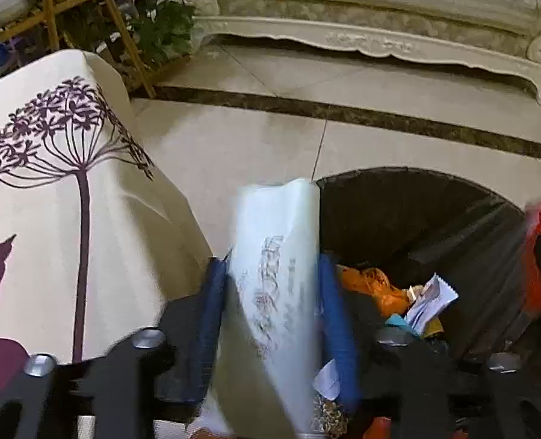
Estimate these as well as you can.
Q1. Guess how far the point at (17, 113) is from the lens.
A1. The depth is 0.236 m.

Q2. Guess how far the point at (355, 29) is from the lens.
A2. The depth is 1.273 m.

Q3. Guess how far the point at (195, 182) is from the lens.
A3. The depth is 1.045 m.

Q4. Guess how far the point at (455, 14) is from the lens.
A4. The depth is 1.078 m.

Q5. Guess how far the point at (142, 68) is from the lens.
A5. The depth is 1.235 m.

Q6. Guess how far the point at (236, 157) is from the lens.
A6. The depth is 1.103 m.

